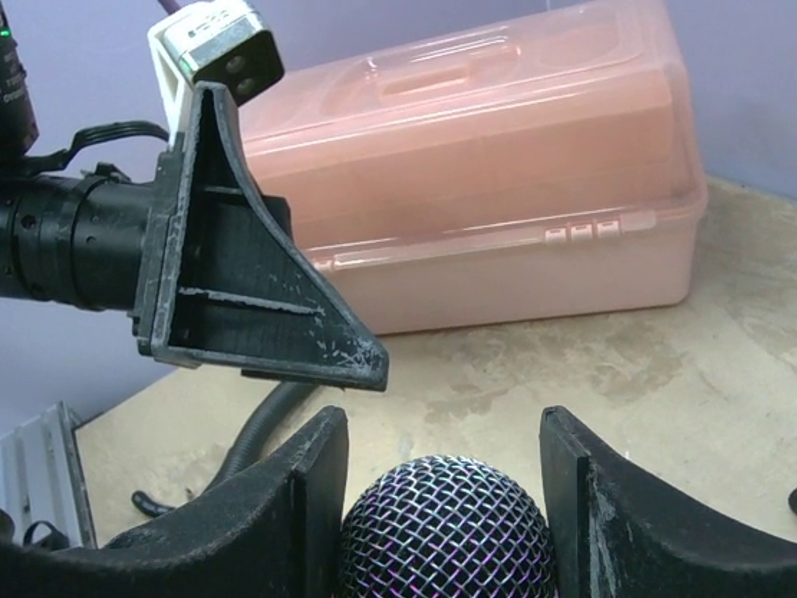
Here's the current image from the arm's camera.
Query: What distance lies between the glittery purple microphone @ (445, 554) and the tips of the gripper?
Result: 4.1 cm
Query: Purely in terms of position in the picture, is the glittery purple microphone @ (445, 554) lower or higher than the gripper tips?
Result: lower
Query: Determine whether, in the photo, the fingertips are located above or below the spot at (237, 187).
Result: below
